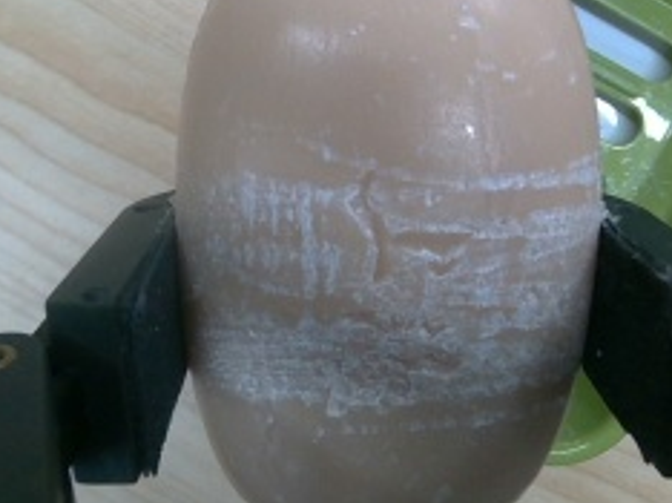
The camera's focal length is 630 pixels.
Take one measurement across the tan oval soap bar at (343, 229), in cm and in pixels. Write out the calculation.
Real span ≈ 5.4 cm
Edge pixels: (179, 229), (595, 229)
Apparent span = 595 − 179 = 416 px
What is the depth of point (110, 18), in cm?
15.8
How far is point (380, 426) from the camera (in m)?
0.076
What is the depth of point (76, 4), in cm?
15.7
